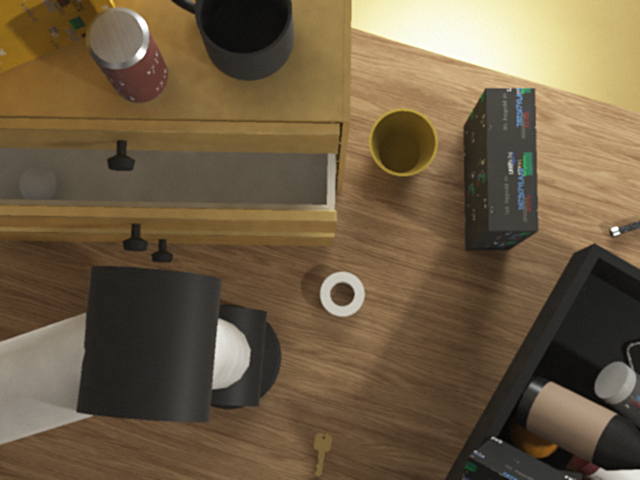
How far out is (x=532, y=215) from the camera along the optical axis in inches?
52.69

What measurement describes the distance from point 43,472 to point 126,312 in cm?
73.1

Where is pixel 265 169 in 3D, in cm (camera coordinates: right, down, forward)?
(-6.1, -7.9, 133.0)

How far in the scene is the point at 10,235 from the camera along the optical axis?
1.478 meters

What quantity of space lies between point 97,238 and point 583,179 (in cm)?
62.9

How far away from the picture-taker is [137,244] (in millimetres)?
1261

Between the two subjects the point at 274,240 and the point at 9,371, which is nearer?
the point at 9,371

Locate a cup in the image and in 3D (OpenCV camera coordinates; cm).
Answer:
(403,142), at (10.9, -12.7, 155.7)

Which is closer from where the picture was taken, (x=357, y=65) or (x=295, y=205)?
(x=295, y=205)

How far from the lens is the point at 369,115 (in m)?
1.565

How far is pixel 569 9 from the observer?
7.550ft

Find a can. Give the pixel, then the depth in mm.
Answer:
(127, 54), 990 mm

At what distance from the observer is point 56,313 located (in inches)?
60.51

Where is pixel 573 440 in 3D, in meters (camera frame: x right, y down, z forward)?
(0.291, 0.230, 1.372)

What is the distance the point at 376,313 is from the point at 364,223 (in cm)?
11.8

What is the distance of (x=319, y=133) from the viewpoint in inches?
44.40

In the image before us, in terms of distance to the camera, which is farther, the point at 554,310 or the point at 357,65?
the point at 357,65

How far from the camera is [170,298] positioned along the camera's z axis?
0.862 meters

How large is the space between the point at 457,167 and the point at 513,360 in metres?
0.260
